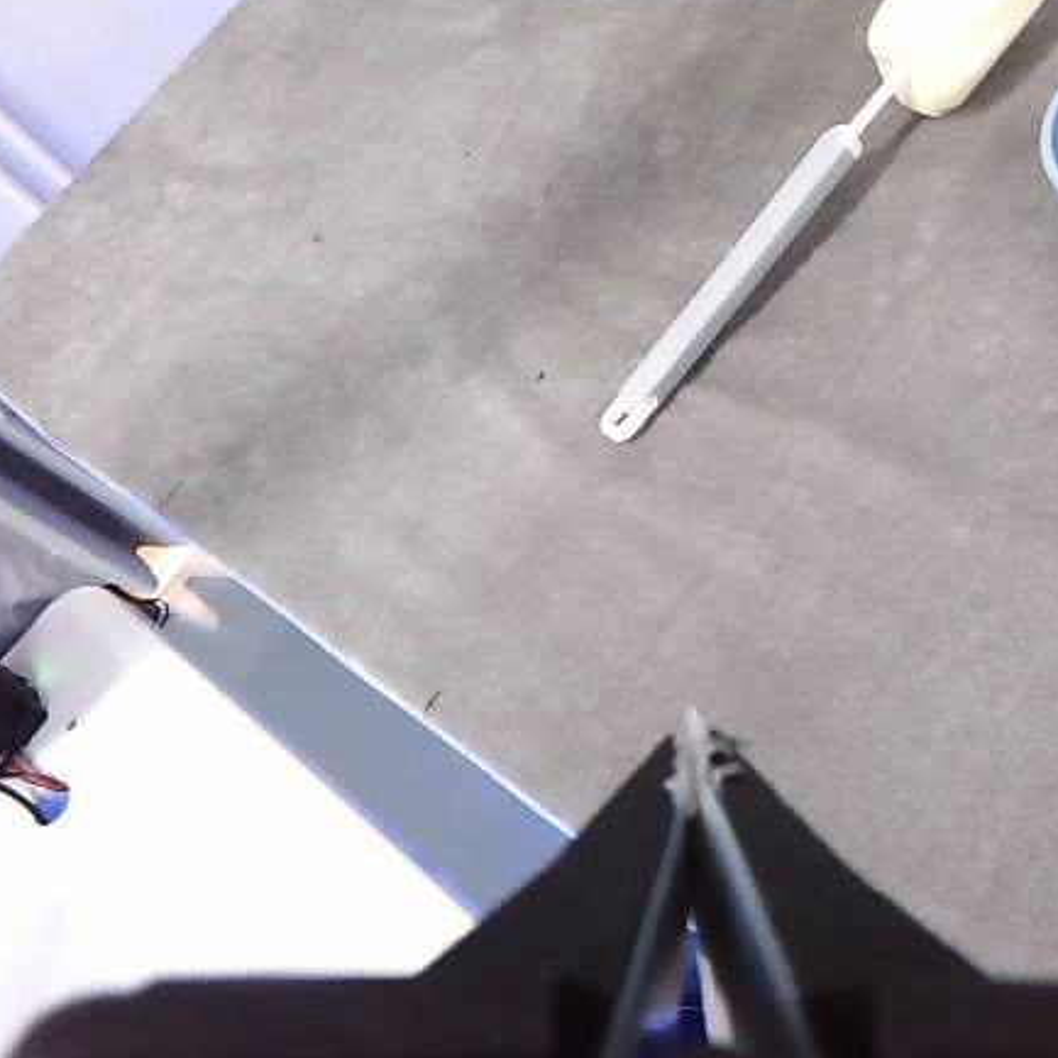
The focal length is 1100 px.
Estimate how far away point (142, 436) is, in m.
0.59
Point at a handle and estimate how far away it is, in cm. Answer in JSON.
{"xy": [836, 150], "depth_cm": 46.1}
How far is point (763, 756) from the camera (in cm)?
37.5
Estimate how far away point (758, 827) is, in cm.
10.5
